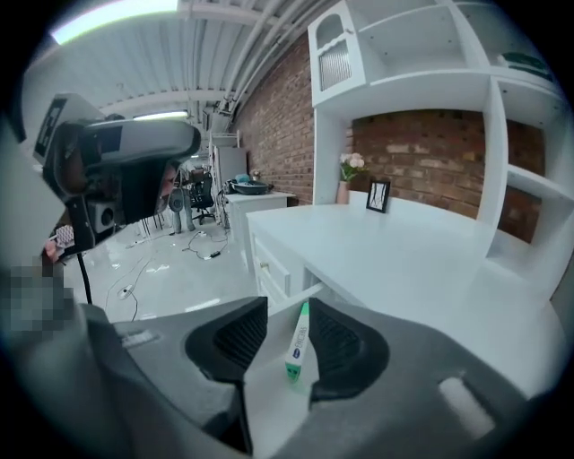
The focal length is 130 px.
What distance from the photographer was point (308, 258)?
235 millimetres

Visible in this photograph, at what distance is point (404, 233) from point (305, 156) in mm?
1077

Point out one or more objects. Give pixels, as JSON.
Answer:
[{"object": "tube", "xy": [297, 340]}]

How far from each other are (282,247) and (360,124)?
2.953 ft

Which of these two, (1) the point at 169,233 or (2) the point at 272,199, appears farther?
(1) the point at 169,233

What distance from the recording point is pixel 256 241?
1.681ft

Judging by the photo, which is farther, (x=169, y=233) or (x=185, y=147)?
(x=169, y=233)

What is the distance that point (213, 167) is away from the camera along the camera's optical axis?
2.532m

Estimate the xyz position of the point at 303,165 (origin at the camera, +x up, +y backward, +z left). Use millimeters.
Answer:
(612, -1206, -156)

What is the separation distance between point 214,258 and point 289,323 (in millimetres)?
1629

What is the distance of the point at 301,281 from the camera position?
0.869 ft

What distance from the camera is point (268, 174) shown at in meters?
1.877

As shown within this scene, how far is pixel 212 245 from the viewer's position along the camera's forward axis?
1877 mm

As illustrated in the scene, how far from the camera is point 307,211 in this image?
591 mm

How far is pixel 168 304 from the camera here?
845 mm

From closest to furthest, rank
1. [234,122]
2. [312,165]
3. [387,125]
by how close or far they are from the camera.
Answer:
[387,125] < [312,165] < [234,122]

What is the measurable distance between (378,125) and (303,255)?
2.811 ft

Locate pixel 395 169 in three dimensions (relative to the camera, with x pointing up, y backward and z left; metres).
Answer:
(0.318, -0.569, -0.572)
